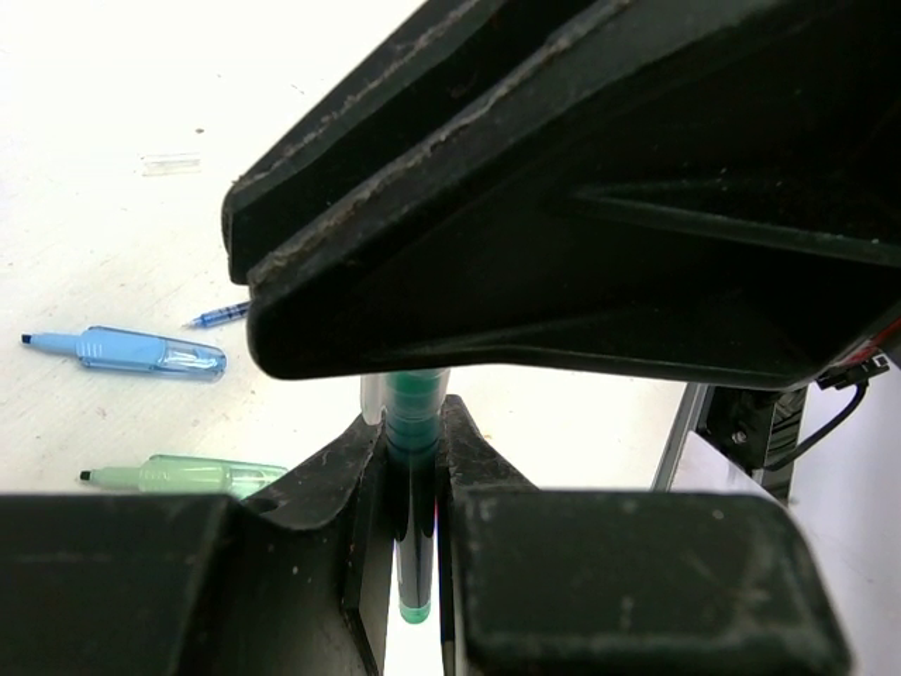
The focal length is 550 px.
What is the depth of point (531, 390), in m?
0.46
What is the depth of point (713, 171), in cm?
6.5
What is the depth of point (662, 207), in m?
0.07
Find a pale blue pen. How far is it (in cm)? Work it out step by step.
Location: (104, 348)
Edge pixels: (121, 370), (126, 331)
Size in pixels = √((126 - 121)² + (370 - 331)²) = 39 px
True size ≈ 2.5 cm
Distance = focal length × true size / size in pixels = 550 × 2.5 / 39 = 35.3 cm
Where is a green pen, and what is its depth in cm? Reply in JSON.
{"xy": [164, 472], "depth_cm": 31.8}
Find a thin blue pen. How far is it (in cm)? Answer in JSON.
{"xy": [232, 313], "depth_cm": 39.1}
